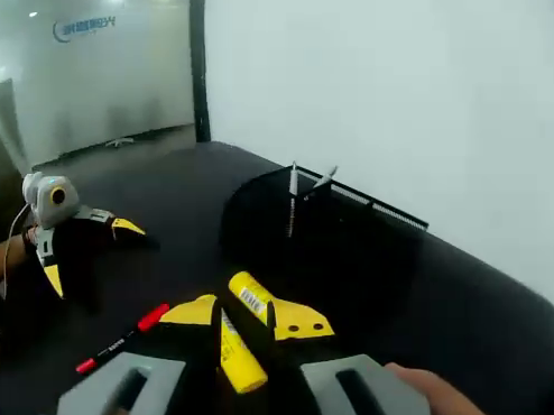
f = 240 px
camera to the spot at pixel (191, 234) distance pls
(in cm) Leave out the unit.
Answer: 36.0
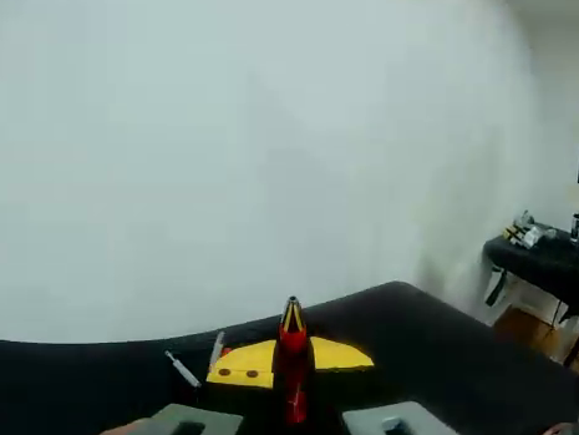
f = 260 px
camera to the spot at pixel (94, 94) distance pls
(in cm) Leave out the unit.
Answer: 27.8
